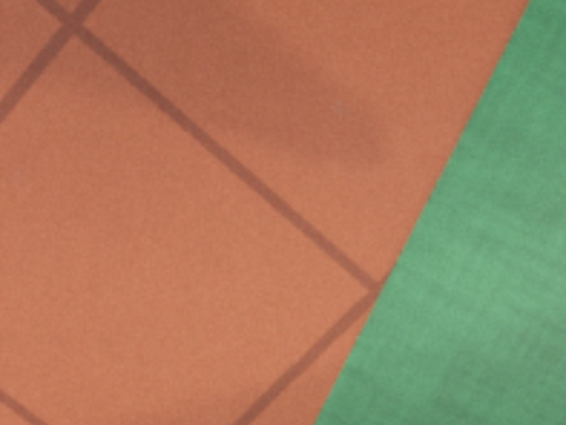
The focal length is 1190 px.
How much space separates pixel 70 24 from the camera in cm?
15.2

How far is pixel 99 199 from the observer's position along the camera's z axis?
0.160 m

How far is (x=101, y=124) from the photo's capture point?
0.156 metres

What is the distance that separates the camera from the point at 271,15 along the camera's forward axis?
0.482 feet
